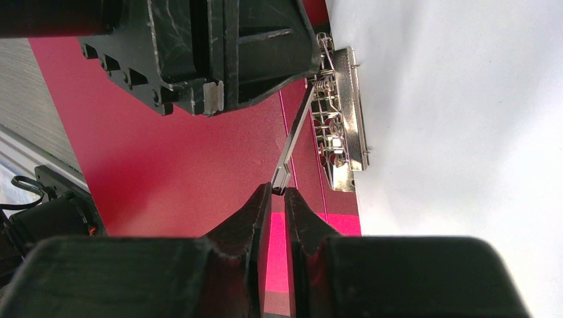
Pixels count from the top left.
| line length the spot at pixel (194,178) to the metal spine clip seen at (342,119) (cm) | 14.1 |
| distance camera to the metal spine clip seen at (342,119) (cm) | 16.8 |
| depth of the spot at pixel (194,178) (cm) | 24.7 |
